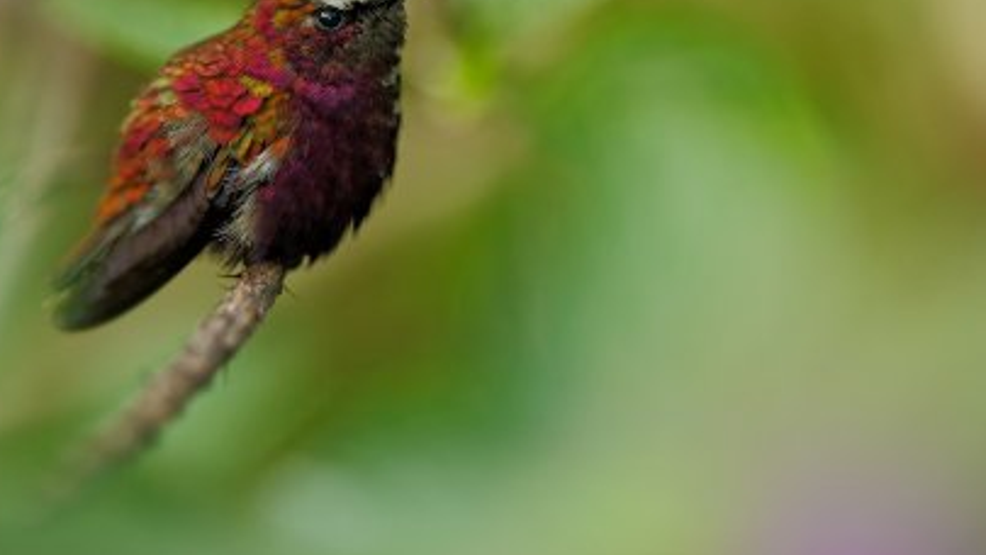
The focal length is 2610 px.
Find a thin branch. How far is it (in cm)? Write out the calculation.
Location: (181, 376)
Edge pixels: (69, 492), (283, 268)
Apparent span = sqrt((283 - 69)^2 + (492 - 268)^2) = 310 px
Actual span ≈ 3.1 cm
Depth = focal length * actual span / apparent span = 2610 * 3.1 / 310 = 26.1 cm
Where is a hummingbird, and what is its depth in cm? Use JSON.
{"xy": [254, 137], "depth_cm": 28.0}
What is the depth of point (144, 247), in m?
0.28
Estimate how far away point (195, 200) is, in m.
0.28
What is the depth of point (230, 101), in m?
0.29
